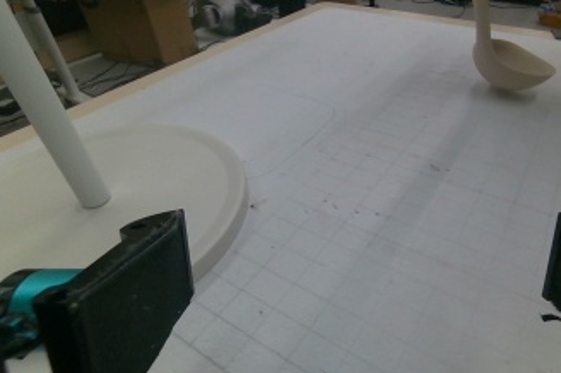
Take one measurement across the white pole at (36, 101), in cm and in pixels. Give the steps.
Real span ≈ 2.0 cm
Edges: (23, 111), (54, 90)
Span in pixels = sqrt((54 - 23)^2 + (111 - 90)^2) = 37 px
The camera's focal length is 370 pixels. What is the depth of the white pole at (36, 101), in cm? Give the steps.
Depth = focal length * real span / span in pixels = 370 * 2.0 / 37 = 20.0 cm
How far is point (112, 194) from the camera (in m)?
0.265
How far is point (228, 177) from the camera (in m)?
0.282
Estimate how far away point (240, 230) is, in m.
0.252
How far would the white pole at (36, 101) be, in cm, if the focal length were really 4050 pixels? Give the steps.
Depth = focal length * real span / span in pixels = 4050 * 2.0 / 37 = 218.9 cm
